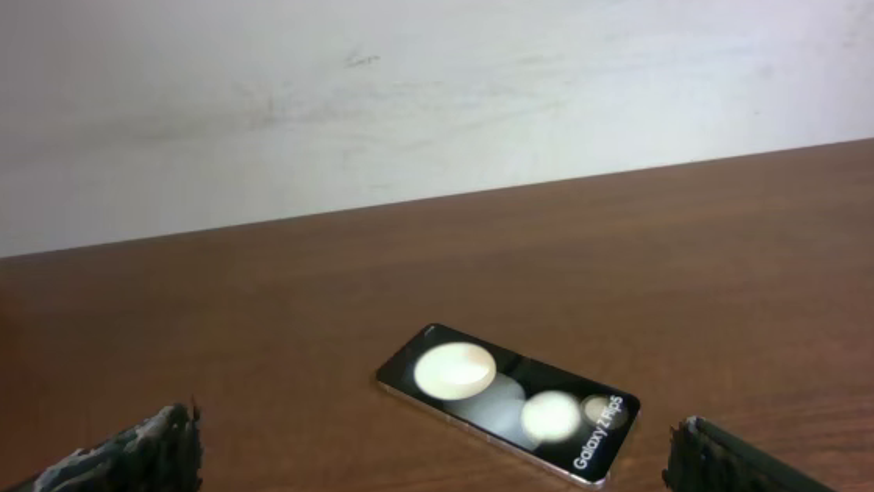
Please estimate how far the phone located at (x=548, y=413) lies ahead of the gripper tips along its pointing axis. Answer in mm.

165

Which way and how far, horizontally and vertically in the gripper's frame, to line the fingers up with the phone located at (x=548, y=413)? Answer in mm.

right: 64, then down: 144

